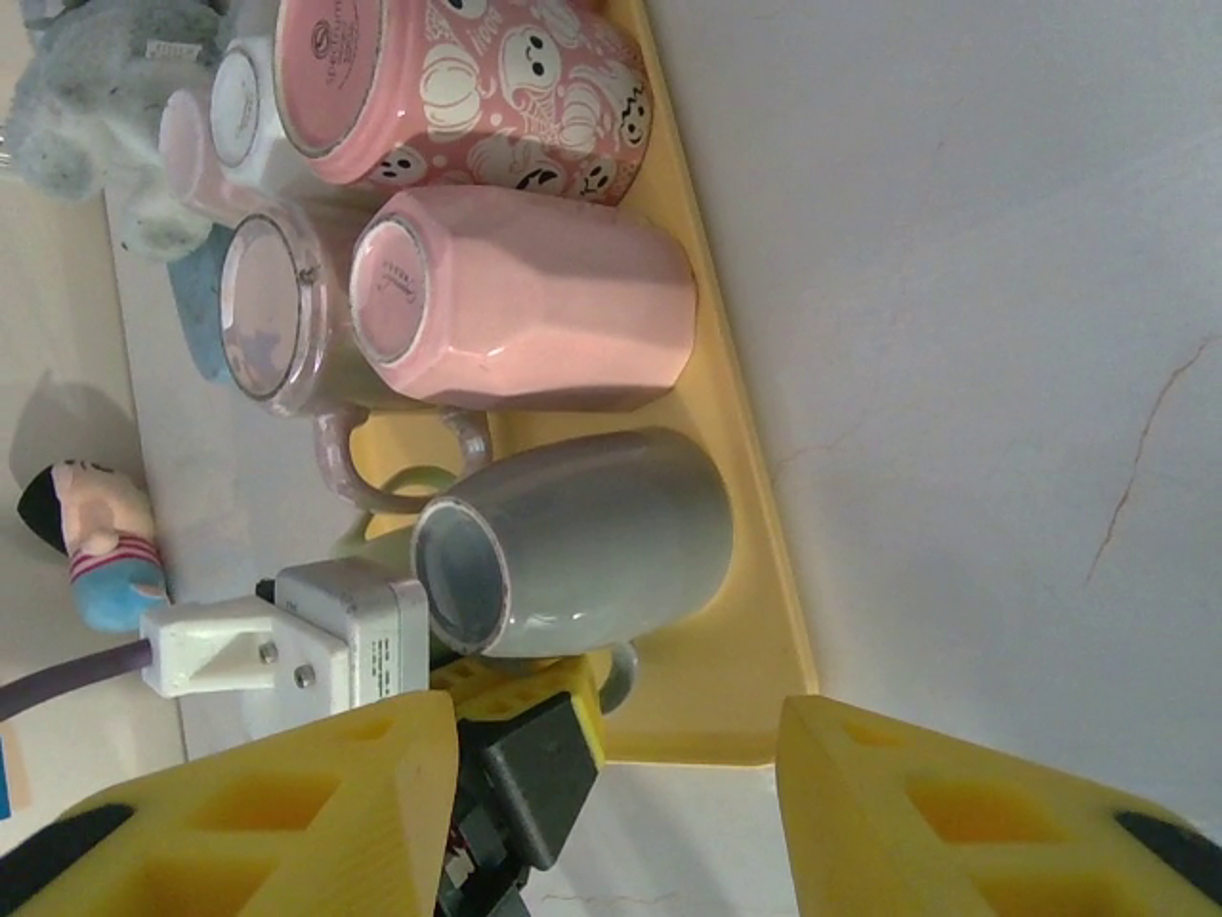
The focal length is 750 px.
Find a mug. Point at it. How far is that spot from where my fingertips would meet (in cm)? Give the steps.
Where the fingertips would meet: at (617, 727), depth ≈ 9.4 cm
Mug: at (401, 94), depth ≈ 22.6 cm
Ahead = object depth - fingertip depth = 22.6 - 9.4 = 13.2 cm
Right of the fingertips ≈ -6.4 cm
Down from the fingertips ≈ -14.4 cm
Straight-line distance = √(ahead² + right² + down²) = √(13.2² + (-6.4)² + (-14.4)²) = 20.6 cm
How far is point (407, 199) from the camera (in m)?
0.23
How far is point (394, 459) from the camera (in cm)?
44.1
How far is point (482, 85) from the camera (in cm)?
24.0
